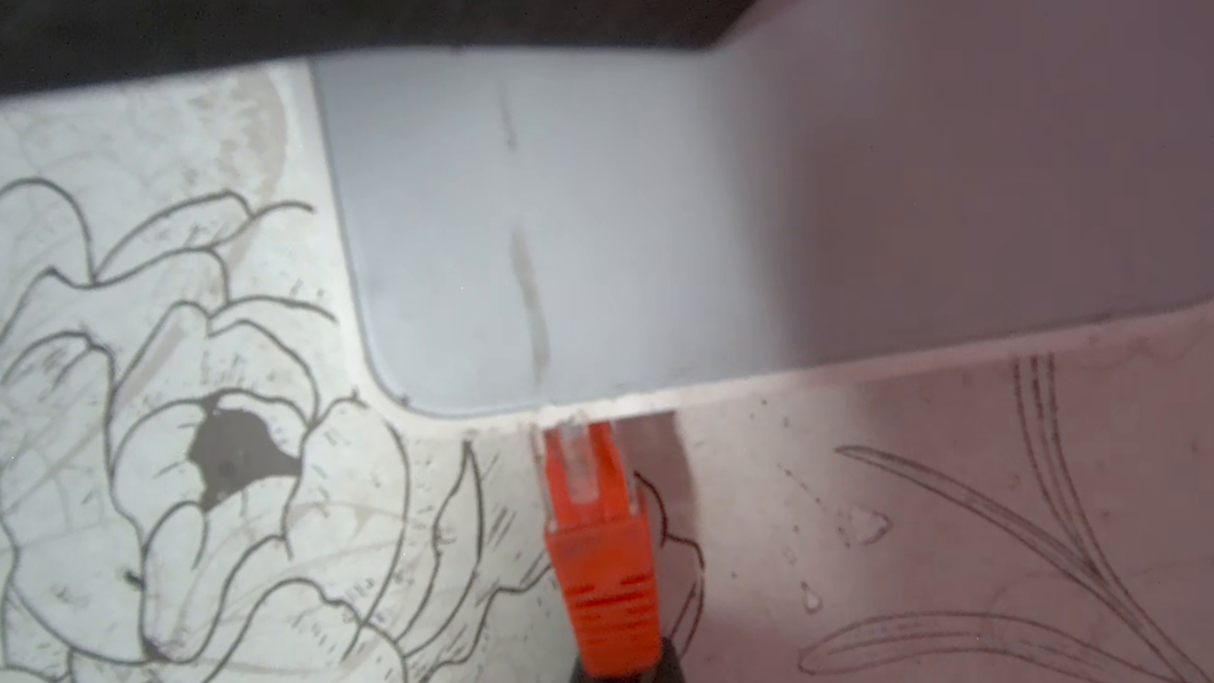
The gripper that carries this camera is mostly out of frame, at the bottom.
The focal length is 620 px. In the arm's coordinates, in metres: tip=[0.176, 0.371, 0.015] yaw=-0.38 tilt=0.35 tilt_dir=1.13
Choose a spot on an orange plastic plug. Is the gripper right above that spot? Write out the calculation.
Orange plastic plug: at (592, 570)
Where the gripper would land: (613, 660)
Gap right in the image ≈ -0.003 m
Gap up in the image ≈ 0.024 m
Image right, in the arm's axes = (cos(yaw), sin(yaw)) = (cos(-0.38), sin(-0.38)) = (0.929, -0.371)
Image up, in the arm's axes = (-sin(yaw), cos(yaw)) = (0.371, 0.929)
Move = gap right * image right + gap up * image up = -0.003 * (0.929, -0.371) + 0.024 * (0.371, 0.929) = (0.006, 0.023) m
Target = tip + move = (0.176, 0.371) + (0.006, 0.023) = (0.182, 0.394) m
Distance to move = sqrt(0.006^2 + 0.023^2) = 0.024 m
Lined up (within 0.02 m)? 0.024 >= 0.02, so no
